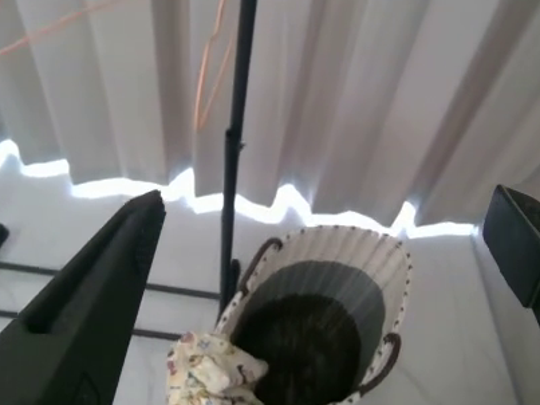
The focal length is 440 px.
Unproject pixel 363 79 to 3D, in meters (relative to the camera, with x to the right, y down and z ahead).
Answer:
(0.244, -0.317, 1.116)

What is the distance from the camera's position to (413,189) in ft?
4.626

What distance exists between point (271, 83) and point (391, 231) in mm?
721

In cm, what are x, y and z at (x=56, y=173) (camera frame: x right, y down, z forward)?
(-71.8, -9.7, 150.0)

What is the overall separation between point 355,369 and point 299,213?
604 millimetres

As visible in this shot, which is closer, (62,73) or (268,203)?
(62,73)

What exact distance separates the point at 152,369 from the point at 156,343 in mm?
70

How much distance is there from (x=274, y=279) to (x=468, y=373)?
2.340 feet

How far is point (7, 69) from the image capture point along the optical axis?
1.235 metres

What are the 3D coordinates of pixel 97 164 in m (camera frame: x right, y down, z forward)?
(-0.559, -0.124, 1.438)

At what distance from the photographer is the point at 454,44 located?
1020 mm

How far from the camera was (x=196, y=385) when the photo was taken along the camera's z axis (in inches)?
28.81

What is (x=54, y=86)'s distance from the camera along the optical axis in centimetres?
123.1

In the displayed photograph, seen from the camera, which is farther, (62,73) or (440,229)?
(440,229)

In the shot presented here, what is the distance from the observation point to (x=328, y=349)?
117.7cm

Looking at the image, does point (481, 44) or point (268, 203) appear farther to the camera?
point (268, 203)

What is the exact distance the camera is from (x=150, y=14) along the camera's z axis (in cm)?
104.3

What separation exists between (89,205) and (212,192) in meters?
0.403

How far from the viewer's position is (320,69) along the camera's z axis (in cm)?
111.1

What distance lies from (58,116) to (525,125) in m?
1.359

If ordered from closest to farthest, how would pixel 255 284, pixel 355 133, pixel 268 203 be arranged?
pixel 255 284 < pixel 355 133 < pixel 268 203

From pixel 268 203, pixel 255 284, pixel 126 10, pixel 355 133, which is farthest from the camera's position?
pixel 268 203

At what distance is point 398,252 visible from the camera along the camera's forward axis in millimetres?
983
